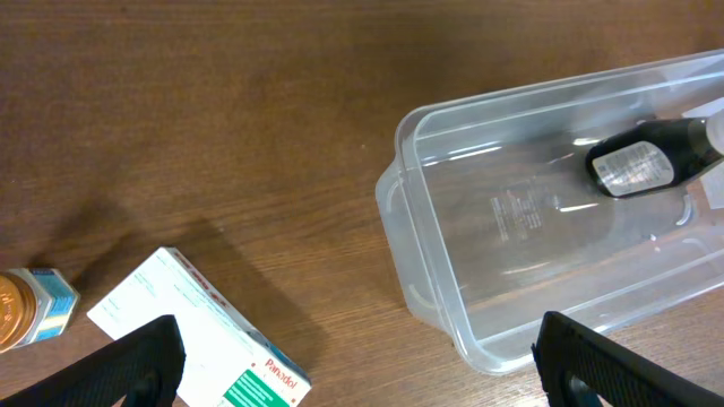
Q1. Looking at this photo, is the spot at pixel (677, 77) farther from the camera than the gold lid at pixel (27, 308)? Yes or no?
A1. yes

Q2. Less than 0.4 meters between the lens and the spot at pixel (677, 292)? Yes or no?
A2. yes

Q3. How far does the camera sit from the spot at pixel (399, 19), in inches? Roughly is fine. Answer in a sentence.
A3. From where the picture was taken, the spot at pixel (399, 19) is about 12 inches away.

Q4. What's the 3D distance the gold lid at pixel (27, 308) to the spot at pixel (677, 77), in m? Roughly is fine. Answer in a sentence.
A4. The spot at pixel (677, 77) lies at a distance from the gold lid at pixel (27, 308) of about 0.42 meters.

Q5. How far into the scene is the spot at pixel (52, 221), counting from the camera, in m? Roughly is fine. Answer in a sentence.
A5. The spot at pixel (52, 221) appears at a camera distance of 0.23 meters.

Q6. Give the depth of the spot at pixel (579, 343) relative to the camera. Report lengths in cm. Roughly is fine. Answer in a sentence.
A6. The estimated depth of the spot at pixel (579, 343) from the camera is 8 centimeters.

